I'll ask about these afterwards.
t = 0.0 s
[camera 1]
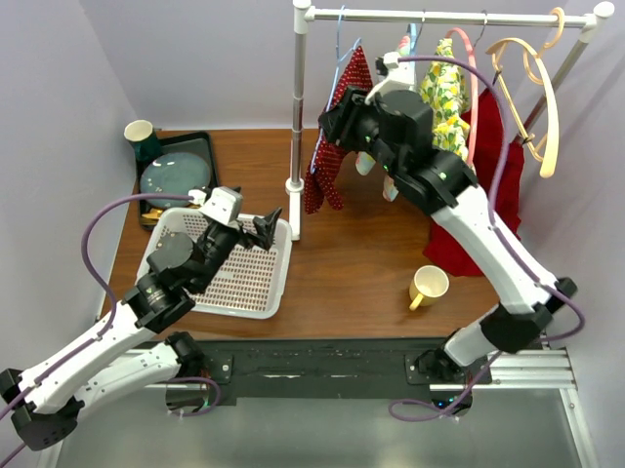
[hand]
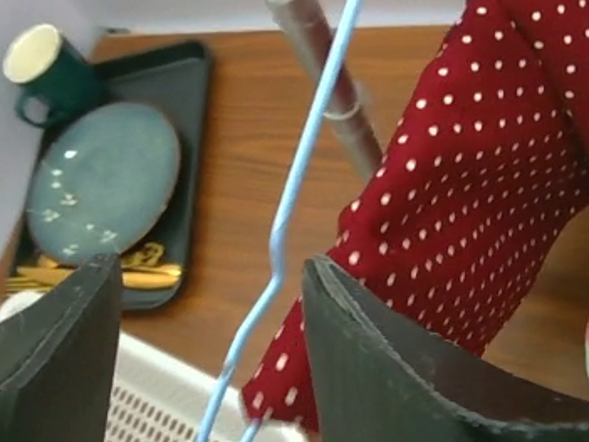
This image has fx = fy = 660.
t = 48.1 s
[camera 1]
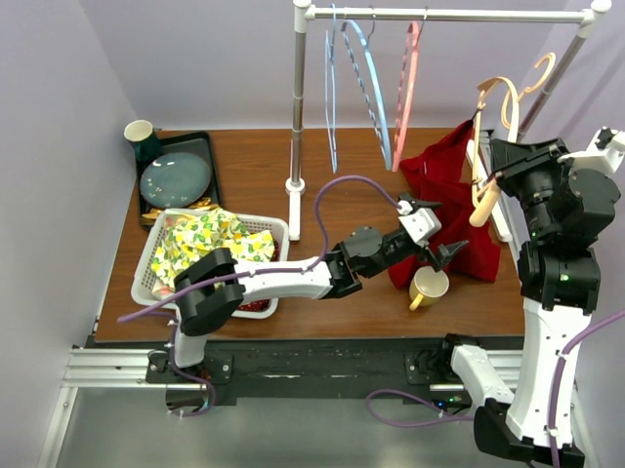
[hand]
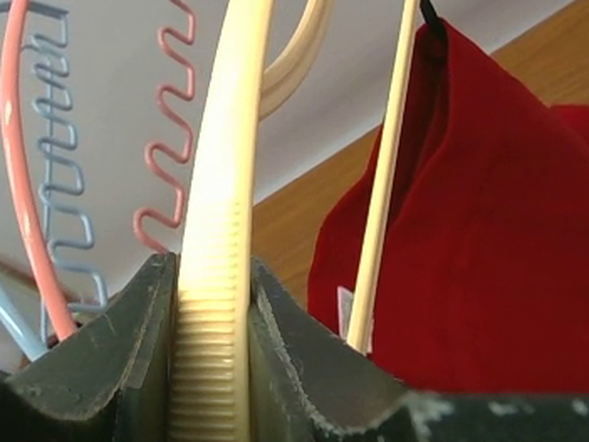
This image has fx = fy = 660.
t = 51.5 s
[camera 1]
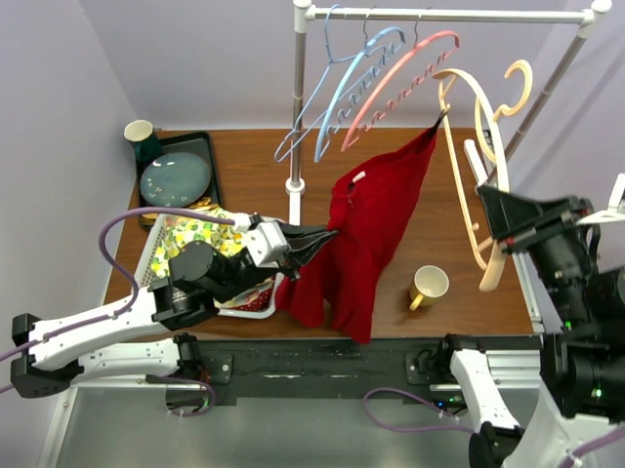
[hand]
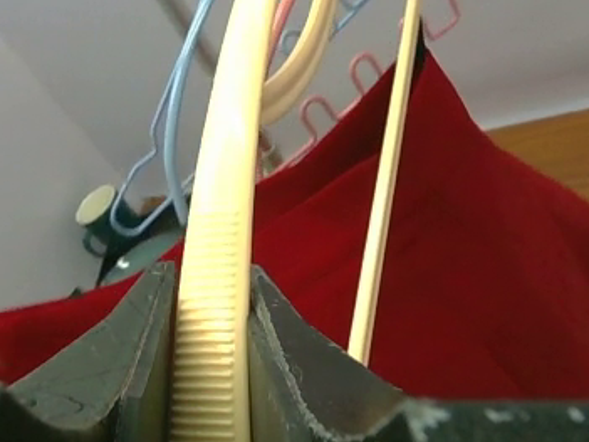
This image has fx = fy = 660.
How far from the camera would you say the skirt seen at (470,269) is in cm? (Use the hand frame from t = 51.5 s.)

I'd say 37.2 centimeters.

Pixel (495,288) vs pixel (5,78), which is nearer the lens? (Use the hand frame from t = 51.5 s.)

pixel (495,288)

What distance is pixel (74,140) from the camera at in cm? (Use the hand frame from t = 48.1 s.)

Approximately 75.7 centimeters.

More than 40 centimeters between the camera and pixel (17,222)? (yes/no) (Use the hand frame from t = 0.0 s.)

yes

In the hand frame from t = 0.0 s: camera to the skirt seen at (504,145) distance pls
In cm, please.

Around 27.3 centimeters.

